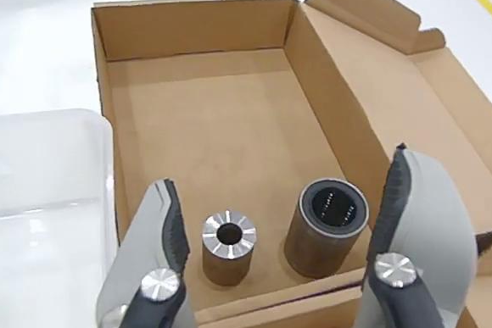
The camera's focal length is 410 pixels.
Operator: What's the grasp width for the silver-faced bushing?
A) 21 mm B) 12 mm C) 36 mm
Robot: C
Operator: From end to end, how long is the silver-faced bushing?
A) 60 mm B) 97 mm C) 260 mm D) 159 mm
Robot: A
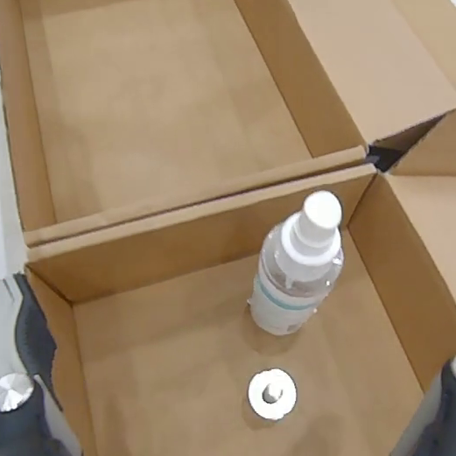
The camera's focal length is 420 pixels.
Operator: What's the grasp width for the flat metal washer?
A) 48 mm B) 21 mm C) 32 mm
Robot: C
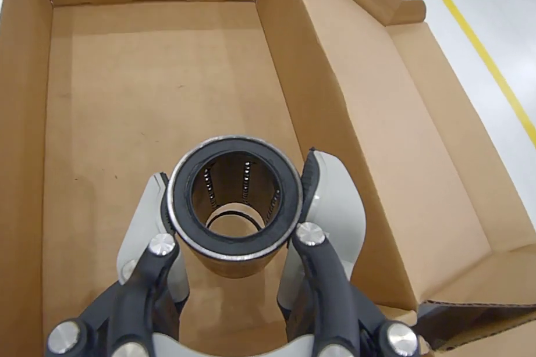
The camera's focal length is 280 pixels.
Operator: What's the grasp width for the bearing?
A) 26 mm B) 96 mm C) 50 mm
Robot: C
